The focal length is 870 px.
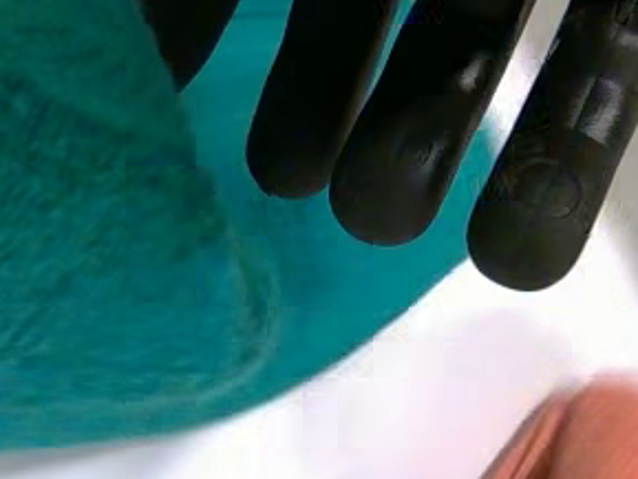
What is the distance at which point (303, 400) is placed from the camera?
0.797 ft

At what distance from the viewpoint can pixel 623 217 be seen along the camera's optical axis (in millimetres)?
588

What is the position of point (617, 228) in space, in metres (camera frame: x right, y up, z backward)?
(0.196, 0.007, -0.590)

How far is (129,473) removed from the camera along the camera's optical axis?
0.607 feet

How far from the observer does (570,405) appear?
1.105 ft

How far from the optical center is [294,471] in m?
0.228

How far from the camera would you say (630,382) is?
0.344m

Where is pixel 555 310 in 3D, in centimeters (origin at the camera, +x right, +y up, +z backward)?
(11.4, -3.4, -43.0)

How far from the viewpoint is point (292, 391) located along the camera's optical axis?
23.9cm

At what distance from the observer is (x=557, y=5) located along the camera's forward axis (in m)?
0.562

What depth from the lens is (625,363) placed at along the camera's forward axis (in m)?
0.491

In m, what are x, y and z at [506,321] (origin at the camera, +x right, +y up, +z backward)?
(0.079, -0.035, -0.375)
